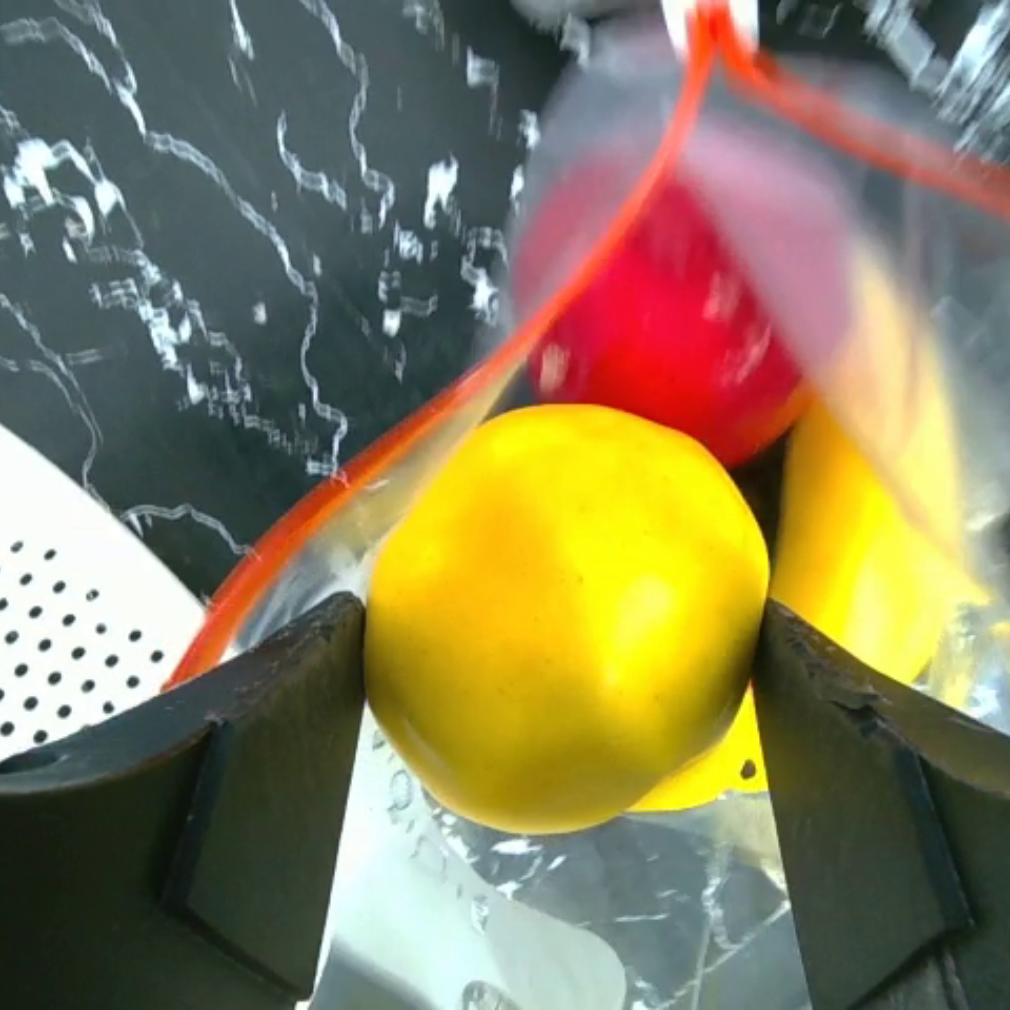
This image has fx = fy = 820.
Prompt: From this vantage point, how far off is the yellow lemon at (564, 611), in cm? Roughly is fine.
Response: 12 cm

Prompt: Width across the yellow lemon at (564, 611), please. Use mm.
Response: 66 mm

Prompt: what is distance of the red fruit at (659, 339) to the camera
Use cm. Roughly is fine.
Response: 20 cm

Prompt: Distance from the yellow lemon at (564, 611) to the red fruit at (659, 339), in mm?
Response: 103 mm

